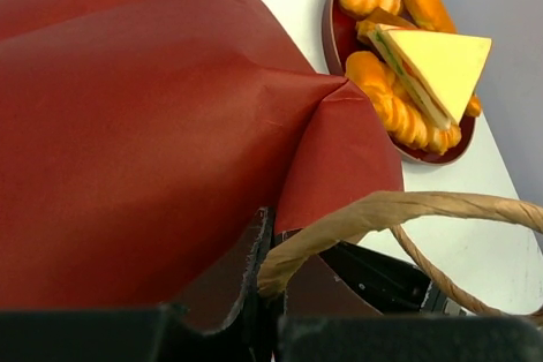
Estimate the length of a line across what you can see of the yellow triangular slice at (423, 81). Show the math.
Actual span ~ 9.5 cm
Endpoints: (420, 110), (430, 32)
Span in the image = sqrt((430 - 420)**2 + (110 - 32)**2) = 79 px
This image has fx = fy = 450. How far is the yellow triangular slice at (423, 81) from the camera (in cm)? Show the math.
Distance from the camera = focal length * actual span / span in the image = 450 * 9.5 / 79 = 54.1 cm
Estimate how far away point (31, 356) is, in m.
0.031
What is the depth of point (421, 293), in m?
0.222
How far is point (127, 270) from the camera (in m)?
0.171
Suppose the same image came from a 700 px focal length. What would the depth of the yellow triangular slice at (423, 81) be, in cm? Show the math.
Distance from the camera = focal length * actual span / span in the image = 700 * 9.5 / 79 = 84.2 cm
